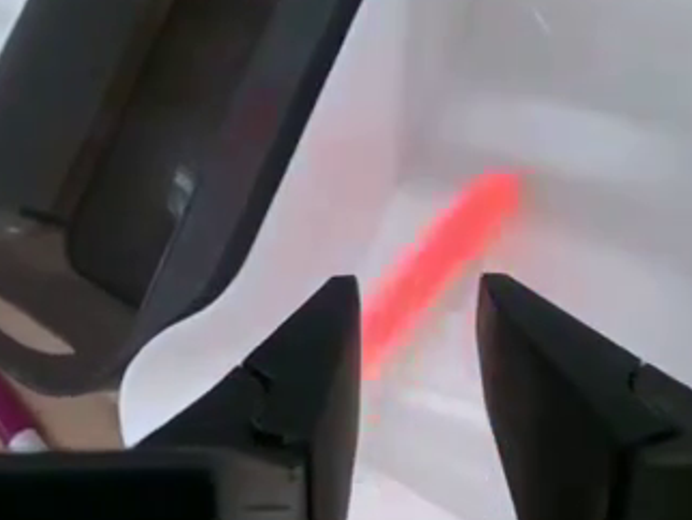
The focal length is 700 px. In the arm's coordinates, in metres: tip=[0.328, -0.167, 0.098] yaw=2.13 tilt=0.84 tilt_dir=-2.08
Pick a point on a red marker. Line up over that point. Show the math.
Red marker: pixel (437, 252)
Where the gripper would land: (572, 361)
Error right in the picture ≈ -0.037 m
Error up in the picture ≈ 0.034 m
Picture right, in the arm's axes = (cos(yaw), sin(yaw)) = (cos(2.13), sin(2.13)) = (-0.531, 0.848)
Picture up, in the arm's axes = (-sin(yaw), cos(yaw)) = (-0.848, -0.531)
Move = error right × picture right + error up × picture up = -0.037 × (-0.531, 0.848) + 0.034 × (-0.848, -0.531) = (-0.009, -0.049) m
Goal = tip + move = (0.328, -0.167) + (-0.009, -0.049) = (0.319, -0.216) m
Distance to move = √((-0.009)² + (-0.049)²) = 0.050 m
Lined up before moving (within 0.02 m)? 0.050 ≥ 0.02, so no
